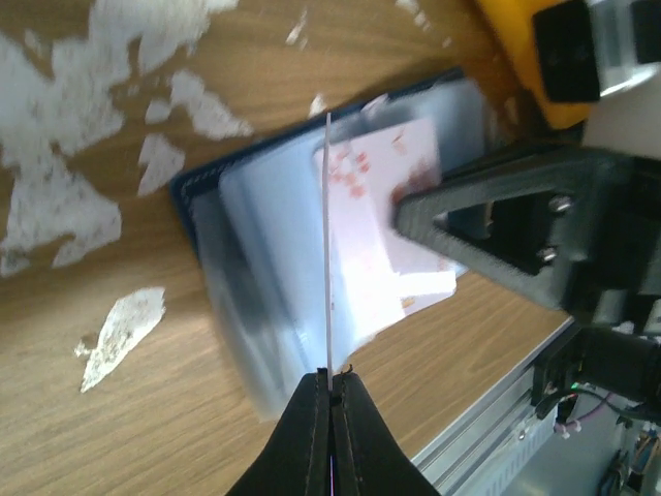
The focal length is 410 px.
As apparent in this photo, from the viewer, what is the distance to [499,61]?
0.237 m

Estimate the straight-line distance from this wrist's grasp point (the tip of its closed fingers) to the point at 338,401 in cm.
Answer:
1.7

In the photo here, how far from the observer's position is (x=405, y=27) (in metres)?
0.182

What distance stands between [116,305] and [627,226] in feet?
0.603

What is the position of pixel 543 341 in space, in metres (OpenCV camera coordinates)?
(0.202, 0.084, 0.379)

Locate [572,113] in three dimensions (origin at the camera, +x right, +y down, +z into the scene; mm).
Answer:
(138, -79, 226)

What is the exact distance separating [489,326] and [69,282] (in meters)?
0.268

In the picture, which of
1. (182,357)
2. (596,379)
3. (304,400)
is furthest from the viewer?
(596,379)

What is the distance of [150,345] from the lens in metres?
0.134

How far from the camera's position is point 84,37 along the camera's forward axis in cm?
10.6

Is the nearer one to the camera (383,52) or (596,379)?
(383,52)

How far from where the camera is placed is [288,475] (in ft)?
0.178

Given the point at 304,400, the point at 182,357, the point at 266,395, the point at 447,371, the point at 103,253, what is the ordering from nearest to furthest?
1. the point at 304,400
2. the point at 103,253
3. the point at 182,357
4. the point at 266,395
5. the point at 447,371

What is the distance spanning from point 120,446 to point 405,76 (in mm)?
189

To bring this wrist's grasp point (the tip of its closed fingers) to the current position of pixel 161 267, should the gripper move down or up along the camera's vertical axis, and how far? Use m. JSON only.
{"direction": "up", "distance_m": 0.029}

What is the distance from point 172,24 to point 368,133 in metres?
0.078

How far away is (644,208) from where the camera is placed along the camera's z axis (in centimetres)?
15.0

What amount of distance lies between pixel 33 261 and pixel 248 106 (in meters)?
0.081

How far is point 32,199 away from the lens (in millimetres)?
106

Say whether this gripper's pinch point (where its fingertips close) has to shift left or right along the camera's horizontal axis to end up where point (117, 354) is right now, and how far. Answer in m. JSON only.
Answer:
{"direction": "left", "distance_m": 0.068}

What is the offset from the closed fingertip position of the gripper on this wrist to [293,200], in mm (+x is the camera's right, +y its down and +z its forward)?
(-13, -53, 51)

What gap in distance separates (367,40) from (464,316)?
0.182 m

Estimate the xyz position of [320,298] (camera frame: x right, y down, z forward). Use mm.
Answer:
(-3, 18, 161)

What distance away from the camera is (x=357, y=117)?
172mm

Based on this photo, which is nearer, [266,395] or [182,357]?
[182,357]

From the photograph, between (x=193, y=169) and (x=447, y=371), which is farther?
(x=447, y=371)

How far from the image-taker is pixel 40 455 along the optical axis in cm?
11.9
